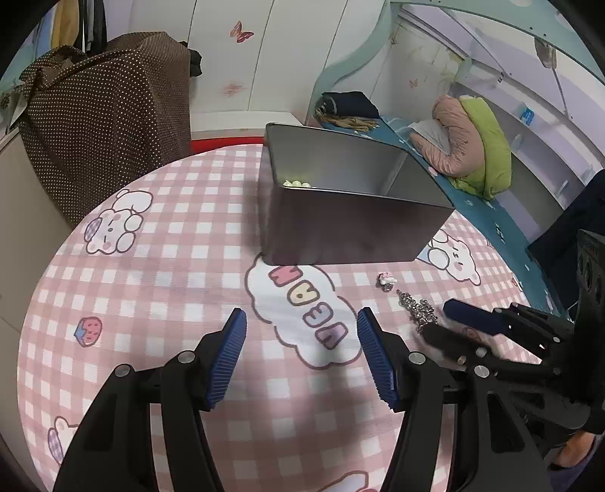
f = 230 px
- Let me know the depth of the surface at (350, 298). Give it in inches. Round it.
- 7 in
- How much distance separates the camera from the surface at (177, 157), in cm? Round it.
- 71 cm
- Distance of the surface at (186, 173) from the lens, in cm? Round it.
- 22 cm
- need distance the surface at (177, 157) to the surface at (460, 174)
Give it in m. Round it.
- 1.41 m
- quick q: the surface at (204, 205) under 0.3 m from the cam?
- yes
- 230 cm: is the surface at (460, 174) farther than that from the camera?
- no
